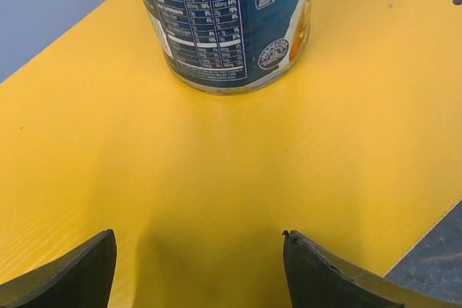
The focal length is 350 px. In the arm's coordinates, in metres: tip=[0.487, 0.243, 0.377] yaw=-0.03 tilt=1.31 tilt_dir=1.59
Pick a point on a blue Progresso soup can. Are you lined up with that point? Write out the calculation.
Blue Progresso soup can: pixel (229, 42)
Where the gripper would land if lowered vertically: (204, 250)
Offset right in the picture ≈ 0.021 m
Offset up in the picture ≈ 0.083 m
Picture right, in the arm's axes = (cos(yaw), sin(yaw)) = (cos(-0.03), sin(-0.03)) = (1.000, -0.030)
Picture up, in the arm's axes = (-sin(yaw), cos(yaw)) = (0.030, 1.000)
Move = offset right × picture right + offset up × picture up = 0.021 × (1.000, -0.030) + 0.083 × (0.030, 1.000) = (0.023, 0.082) m
Target = tip + move = (0.487, 0.243) + (0.023, 0.082) = (0.510, 0.325) m
Length of the move = √(0.023² + 0.082²) = 0.085 m
Lined up (within 0.02 m)? 0.085 ≥ 0.02, so no
